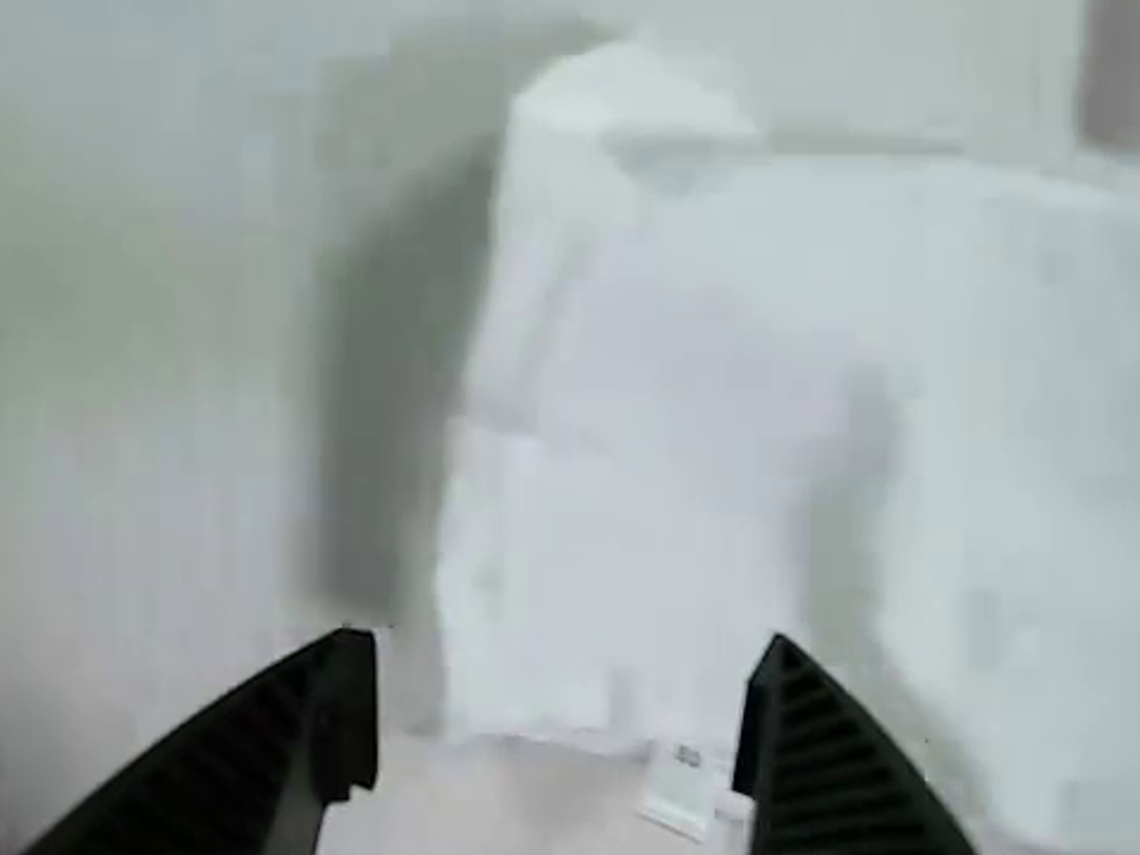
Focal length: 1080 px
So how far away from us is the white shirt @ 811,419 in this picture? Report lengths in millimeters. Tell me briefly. Along the camera's viewing axis, the white shirt @ 811,419 is 208 millimeters out.
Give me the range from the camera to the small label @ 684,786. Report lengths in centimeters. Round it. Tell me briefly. The range from the camera to the small label @ 684,786 is 22 centimeters.
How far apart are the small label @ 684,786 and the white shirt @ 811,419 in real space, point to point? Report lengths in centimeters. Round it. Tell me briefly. From the small label @ 684,786 to the white shirt @ 811,419 it is 8 centimeters.
